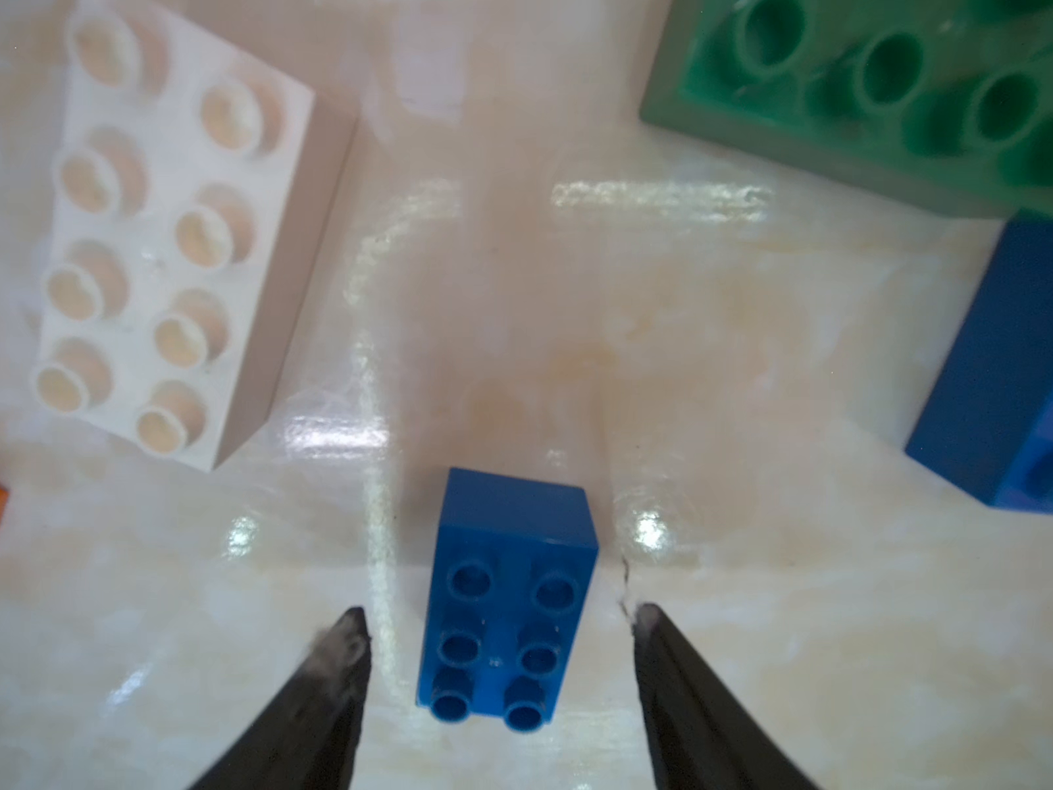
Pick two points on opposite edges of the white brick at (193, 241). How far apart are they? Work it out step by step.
Physical size ≈ 3.3 cm
Endpoints: (54, 206), (273, 261)
Size in pixels = √((273 - 54)² + (261 - 206)²) = 226 px
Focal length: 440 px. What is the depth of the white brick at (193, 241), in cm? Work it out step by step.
Depth = focal length · physical size / size in pixels = 440 · 3.3 / 226 = 6.4 cm
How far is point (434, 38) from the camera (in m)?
0.076
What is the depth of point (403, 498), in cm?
10.6
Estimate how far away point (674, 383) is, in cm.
9.6
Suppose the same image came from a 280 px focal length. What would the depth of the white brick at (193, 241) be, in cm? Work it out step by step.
Depth = focal length · physical size / size in pixels = 280 · 3.3 / 226 = 4.1 cm
